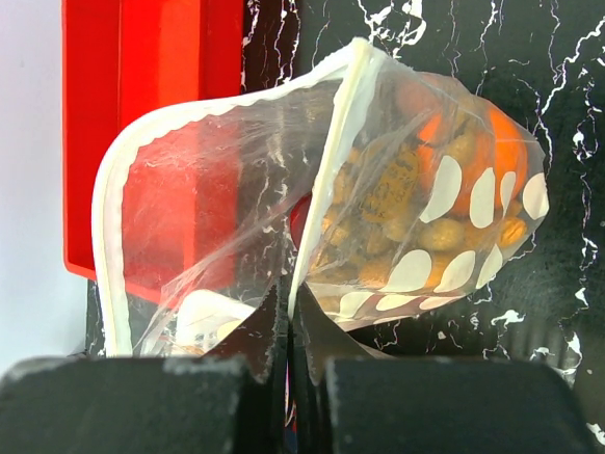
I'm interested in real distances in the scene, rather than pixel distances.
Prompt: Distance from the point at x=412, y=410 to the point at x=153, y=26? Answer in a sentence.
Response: Going straight from the point at x=153, y=26 to the point at x=412, y=410 covers 63.0 centimeters.

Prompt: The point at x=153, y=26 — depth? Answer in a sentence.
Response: Looking through the camera, the point at x=153, y=26 is about 55.0 centimeters away.

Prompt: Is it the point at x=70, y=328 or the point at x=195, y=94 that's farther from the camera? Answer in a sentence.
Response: Depth comparison of the point at x=70, y=328 and the point at x=195, y=94: the farther is the point at x=70, y=328.

